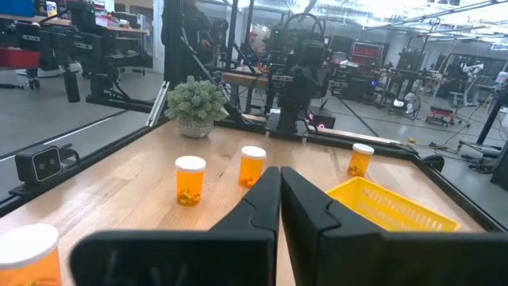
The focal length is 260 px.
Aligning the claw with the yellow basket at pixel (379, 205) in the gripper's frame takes 196 mm to the right and 187 mm down.
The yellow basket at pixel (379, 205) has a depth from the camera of 415 mm.
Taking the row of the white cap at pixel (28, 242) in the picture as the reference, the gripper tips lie above it.
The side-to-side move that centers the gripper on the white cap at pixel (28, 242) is 194 mm to the left.
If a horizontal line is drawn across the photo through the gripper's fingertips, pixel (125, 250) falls below it.
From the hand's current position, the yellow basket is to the right.
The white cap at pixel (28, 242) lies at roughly 208 mm from the camera.
